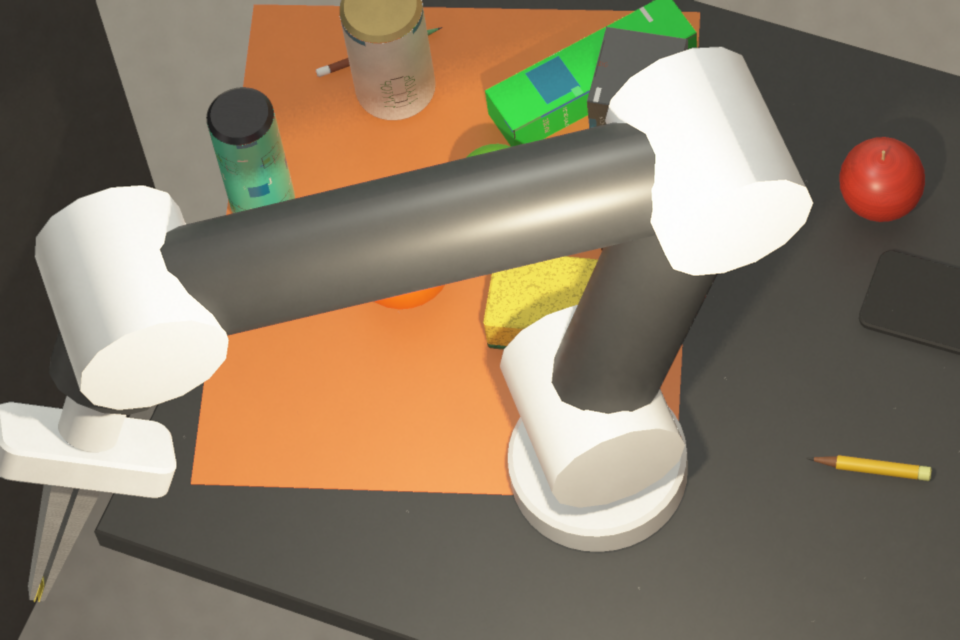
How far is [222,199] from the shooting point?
3.733 meters

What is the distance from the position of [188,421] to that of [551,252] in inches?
19.50

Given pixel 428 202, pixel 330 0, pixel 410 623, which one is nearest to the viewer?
pixel 428 202

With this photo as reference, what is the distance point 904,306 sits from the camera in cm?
258.2

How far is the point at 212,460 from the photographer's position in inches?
101.33

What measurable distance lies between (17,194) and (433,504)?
2.500 feet

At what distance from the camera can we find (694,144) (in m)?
2.157

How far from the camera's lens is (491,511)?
2534mm

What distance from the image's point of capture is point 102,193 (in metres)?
2.227

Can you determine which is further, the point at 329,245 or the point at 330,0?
the point at 330,0

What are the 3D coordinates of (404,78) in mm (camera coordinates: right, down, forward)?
(-60, -193, 2658)

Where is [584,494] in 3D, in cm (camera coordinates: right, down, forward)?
(7.7, 12.8, 243.3)

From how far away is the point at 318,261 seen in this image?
2.193m

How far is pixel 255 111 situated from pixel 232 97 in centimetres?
2.3

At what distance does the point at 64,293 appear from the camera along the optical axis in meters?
2.215

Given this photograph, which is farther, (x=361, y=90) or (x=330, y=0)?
(x=330, y=0)

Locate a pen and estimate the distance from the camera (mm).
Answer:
[875,467], 2515 mm

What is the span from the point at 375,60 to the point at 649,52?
0.268 m
